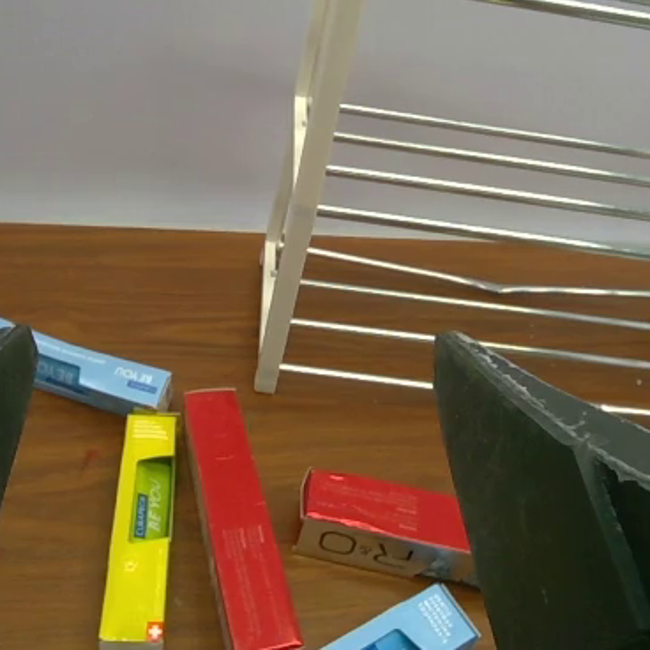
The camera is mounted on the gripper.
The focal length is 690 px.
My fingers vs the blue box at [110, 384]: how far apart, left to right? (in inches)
For the blue box at [110, 384]: 4.4 in to the left.
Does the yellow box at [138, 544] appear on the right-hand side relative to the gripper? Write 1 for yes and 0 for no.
0
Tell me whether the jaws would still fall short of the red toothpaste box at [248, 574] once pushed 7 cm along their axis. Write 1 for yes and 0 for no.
0
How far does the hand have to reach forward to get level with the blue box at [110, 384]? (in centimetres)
18.2 cm forward.
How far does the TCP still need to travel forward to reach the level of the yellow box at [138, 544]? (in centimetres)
The yellow box at [138, 544] is 5.9 cm ahead.
